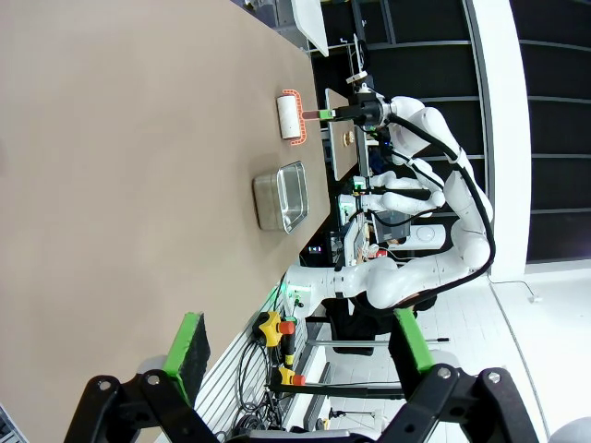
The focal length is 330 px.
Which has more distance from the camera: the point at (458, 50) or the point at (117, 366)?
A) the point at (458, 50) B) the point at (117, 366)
A
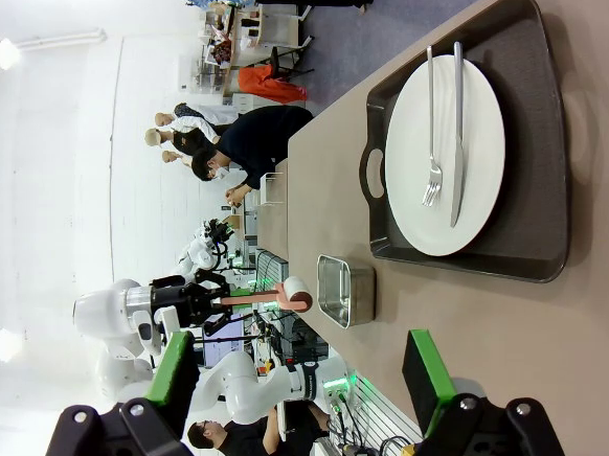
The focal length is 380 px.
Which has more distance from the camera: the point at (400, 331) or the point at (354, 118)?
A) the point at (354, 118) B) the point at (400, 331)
A
